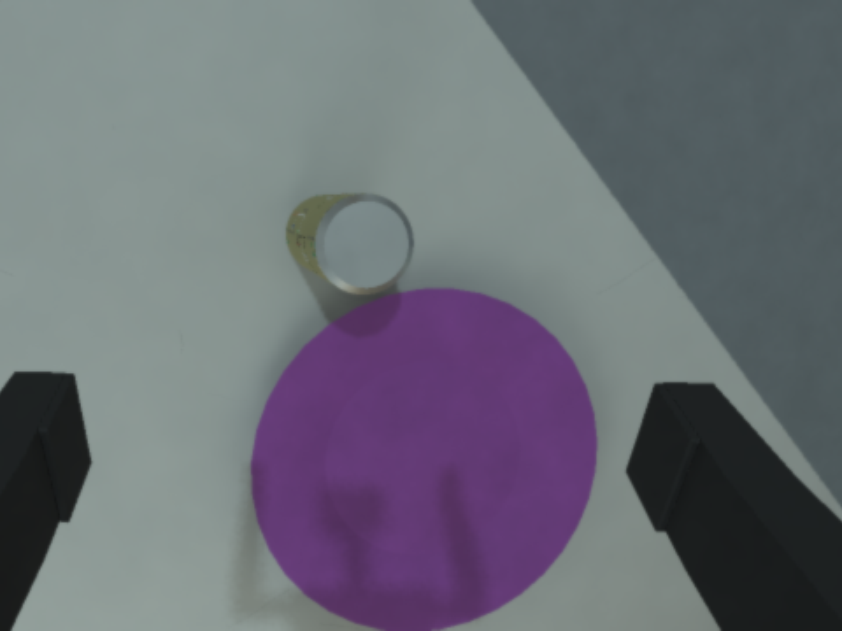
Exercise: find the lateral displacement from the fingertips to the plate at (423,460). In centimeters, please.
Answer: Right by 7.1 centimetres.
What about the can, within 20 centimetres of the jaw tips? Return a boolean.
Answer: False
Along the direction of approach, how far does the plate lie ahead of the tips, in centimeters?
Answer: 29.6 centimetres.
